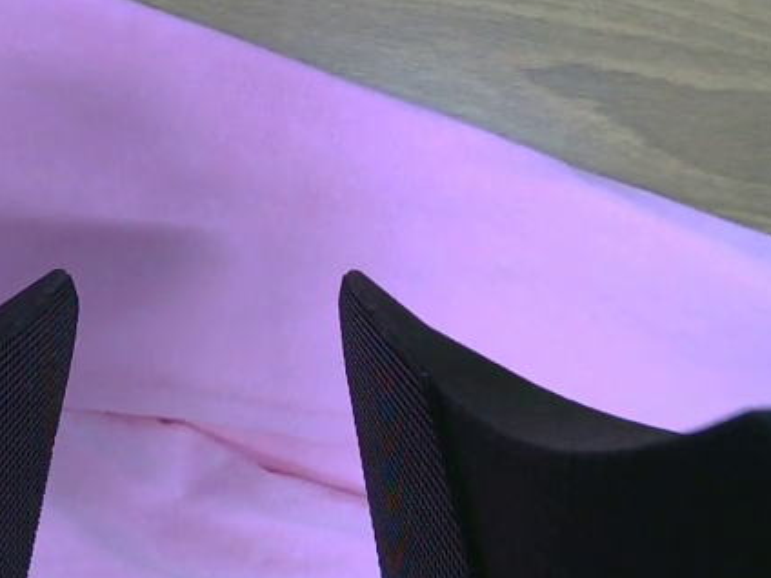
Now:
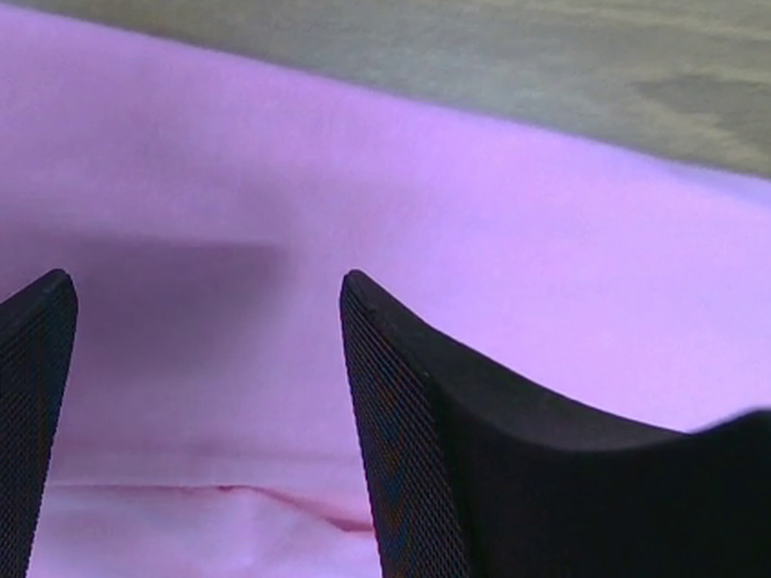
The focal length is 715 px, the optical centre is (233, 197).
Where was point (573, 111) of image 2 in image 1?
[467, 93]
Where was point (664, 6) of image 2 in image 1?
[548, 1]
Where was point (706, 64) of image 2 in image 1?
[586, 54]
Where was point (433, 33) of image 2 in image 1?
[339, 18]
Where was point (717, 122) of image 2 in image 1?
[597, 107]
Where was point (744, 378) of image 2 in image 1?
[624, 339]
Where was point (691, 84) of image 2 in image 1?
[573, 72]
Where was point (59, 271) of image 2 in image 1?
on the gripper
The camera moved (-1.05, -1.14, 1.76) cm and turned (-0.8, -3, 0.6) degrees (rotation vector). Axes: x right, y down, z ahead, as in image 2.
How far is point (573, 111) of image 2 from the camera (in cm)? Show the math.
In image 1: (467, 93)
Lens distortion: small
Without the rotation = (467, 93) rotated by (0.8, 3, -0.6) degrees = (509, 78)
Parallax in x = 509 - 573 = -64 px
Pixels from centre = 509 - 233 = 276 px
Depth = (focal length * move right - pixels from centre * move ahead) / parallax = (715 * (-1.05) - 276 * 1.76) / (-64) = (-750.75 - 485.76) / (-64) = -1236.51 / (-64) = 19.3 cm
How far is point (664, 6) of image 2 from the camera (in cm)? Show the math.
In image 1: (548, 1)
Lens distortion: small
Without the rotation = (548, 1) rotated by (0.8, 3, -0.6) degrees = (593, -18)
Parallax in x = 593 - 664 = -71 px
Pixels from centre = 593 - 233 = 360 px
Depth = (focal length * move right - pixels from centre * move ahead) / parallax = (715 * (-1.05) - 360 * 1.76) / (-71) = (-750.75 - 633.6) / (-71) = -1384.35 / (-71) = 19.5 cm
